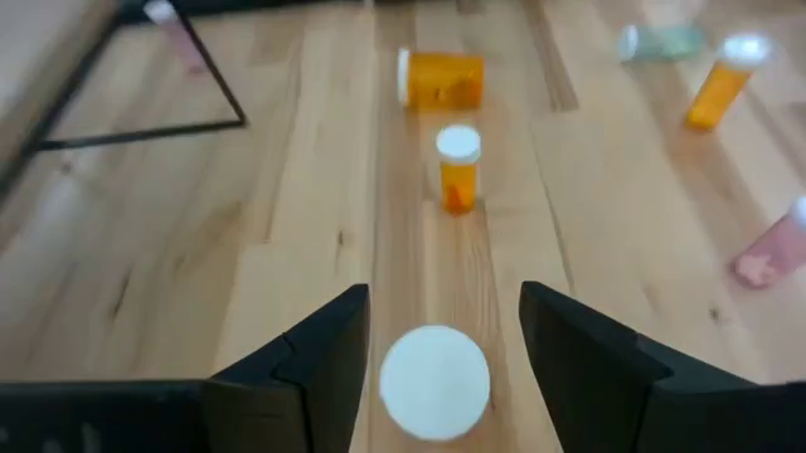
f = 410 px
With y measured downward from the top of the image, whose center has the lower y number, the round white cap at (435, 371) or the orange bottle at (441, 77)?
The orange bottle
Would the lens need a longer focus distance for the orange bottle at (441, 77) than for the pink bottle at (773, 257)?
Yes
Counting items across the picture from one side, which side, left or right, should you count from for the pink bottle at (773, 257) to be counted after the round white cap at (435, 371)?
Left
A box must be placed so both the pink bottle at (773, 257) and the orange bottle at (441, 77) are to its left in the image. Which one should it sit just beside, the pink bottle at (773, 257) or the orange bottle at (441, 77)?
The pink bottle
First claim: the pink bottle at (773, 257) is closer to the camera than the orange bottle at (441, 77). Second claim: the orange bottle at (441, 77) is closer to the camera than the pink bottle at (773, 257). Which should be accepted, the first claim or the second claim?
The first claim
